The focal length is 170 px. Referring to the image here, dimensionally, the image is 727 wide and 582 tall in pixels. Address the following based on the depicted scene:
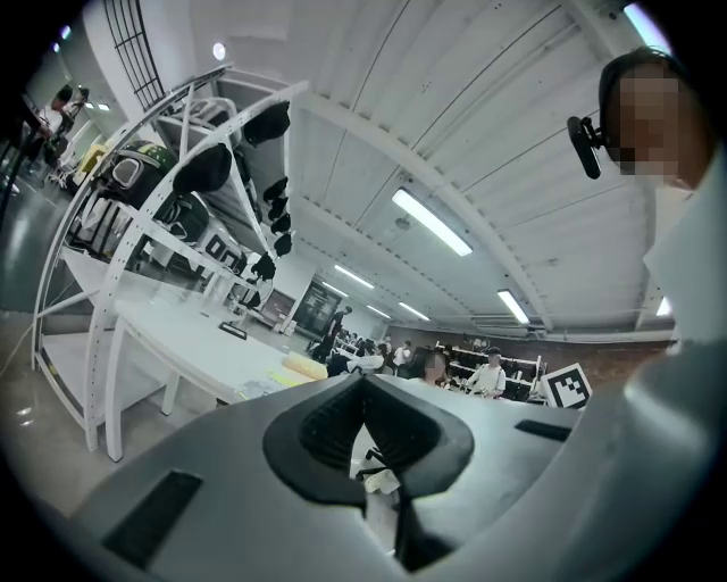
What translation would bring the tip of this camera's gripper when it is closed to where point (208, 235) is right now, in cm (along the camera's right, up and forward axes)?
(-102.2, 41.7, 76.6)

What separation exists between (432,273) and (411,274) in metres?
0.449

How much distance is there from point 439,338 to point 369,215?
4120 millimetres

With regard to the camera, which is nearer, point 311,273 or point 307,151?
point 307,151

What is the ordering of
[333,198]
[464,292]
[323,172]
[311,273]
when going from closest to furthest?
[323,172] < [333,198] < [464,292] < [311,273]

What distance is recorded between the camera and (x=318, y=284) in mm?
5177

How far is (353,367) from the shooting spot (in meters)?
2.746

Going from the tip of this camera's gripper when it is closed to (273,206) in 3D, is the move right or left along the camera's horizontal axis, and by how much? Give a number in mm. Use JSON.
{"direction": "left", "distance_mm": 736}

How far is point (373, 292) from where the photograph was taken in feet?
16.386

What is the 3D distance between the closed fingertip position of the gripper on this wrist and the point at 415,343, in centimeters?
561.1

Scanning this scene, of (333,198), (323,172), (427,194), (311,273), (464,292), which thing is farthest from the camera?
(311,273)

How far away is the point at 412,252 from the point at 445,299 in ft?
5.404

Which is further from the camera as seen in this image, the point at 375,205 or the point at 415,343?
the point at 415,343

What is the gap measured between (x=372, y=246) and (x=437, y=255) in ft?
4.315

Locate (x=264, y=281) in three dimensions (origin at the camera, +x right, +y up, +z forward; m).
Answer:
(-1.292, 0.126, 2.075)

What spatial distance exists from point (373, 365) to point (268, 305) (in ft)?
12.782

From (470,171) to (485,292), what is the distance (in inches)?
103.55

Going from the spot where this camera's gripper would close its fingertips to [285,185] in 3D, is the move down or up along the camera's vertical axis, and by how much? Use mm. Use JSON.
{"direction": "up", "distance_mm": 835}

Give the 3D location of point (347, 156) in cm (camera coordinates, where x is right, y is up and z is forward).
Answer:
(-19.2, 170.0, 183.1)

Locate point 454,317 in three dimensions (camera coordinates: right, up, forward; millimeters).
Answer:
(2612, -759, 4456)

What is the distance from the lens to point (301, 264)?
5141 mm

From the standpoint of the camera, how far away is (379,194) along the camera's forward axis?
7.344 ft

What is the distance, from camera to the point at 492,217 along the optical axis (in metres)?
1.692

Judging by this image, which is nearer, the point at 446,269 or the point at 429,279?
the point at 446,269

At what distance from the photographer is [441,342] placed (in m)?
4.712

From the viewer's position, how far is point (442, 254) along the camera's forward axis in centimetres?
280.1

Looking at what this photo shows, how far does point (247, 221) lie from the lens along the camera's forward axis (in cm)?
117.3
